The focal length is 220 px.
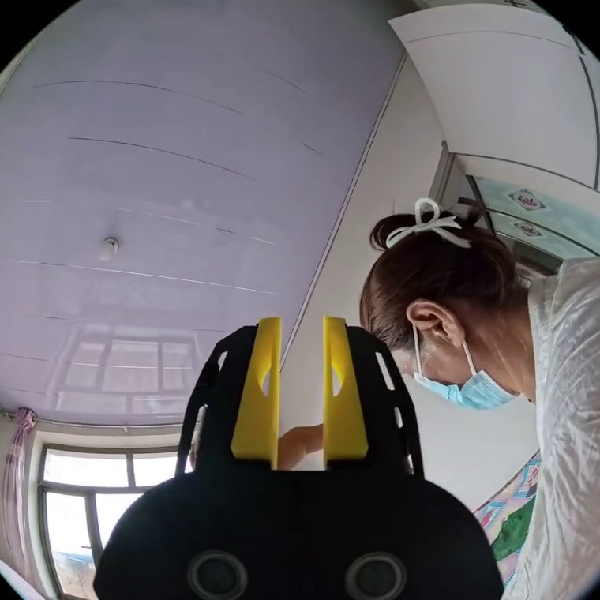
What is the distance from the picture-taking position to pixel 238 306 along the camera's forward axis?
204.0 centimetres

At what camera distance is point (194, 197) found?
1.43m

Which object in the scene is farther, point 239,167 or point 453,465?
point 239,167

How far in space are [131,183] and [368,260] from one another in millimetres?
1942

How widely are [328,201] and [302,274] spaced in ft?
2.54

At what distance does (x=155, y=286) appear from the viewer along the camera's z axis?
5.086ft

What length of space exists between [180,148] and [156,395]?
2269 millimetres

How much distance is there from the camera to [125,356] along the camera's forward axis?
161.9cm

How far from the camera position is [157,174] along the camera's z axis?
47.91 inches

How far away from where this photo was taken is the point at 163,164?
1.21m

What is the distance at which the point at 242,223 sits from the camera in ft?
5.65

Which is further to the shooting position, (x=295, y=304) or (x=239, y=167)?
(x=295, y=304)

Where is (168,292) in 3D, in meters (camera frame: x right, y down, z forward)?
(-1.065, -0.078, 1.631)

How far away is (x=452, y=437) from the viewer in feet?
3.53

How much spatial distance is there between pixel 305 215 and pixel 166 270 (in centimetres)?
129.1

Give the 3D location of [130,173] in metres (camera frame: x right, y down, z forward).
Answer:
(-1.128, -0.878, 1.109)

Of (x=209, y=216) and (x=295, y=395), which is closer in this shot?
(x=209, y=216)

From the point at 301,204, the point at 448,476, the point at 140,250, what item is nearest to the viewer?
the point at 448,476

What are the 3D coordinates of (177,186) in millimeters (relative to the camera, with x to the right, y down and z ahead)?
(-857, -811, 1330)

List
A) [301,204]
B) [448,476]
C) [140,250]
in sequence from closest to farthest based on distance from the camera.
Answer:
[448,476] < [140,250] < [301,204]

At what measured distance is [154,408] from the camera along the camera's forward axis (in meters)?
1.97

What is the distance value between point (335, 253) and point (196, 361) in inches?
70.31

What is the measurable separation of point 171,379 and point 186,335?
1.851 feet
